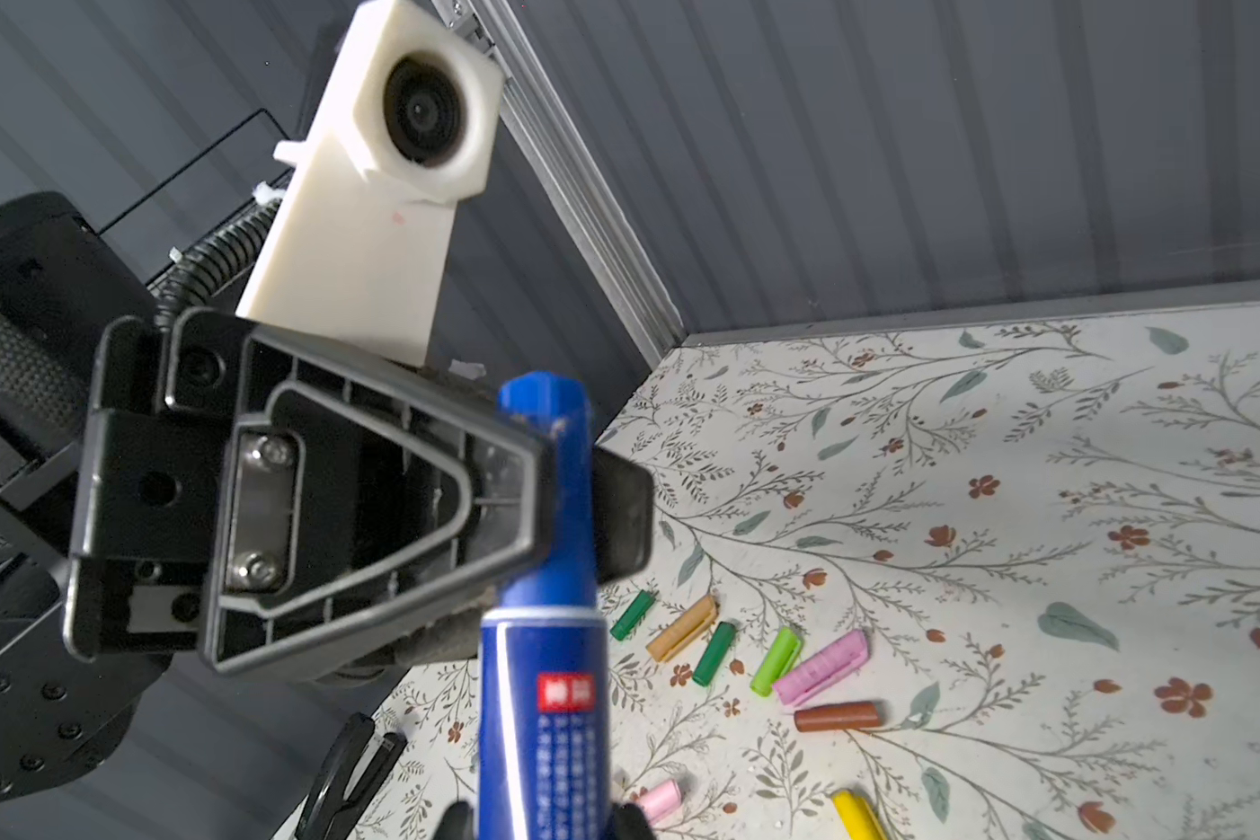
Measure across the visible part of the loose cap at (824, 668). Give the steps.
Physical size ≈ 5.7 cm
Opposite edges: (780, 699), (868, 640)
Apparent size = √((868 − 780)² + (699 − 640)²) = 106 px
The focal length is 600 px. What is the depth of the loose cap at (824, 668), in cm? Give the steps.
Depth = focal length × physical size ÷ apparent size = 600 × 5.7 ÷ 106 = 32.3 cm
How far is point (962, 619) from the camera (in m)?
0.319
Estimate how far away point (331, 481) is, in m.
0.119
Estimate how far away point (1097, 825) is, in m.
0.237
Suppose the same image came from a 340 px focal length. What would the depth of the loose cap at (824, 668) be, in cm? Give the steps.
Depth = focal length × physical size ÷ apparent size = 340 × 5.7 ÷ 106 = 18.3 cm
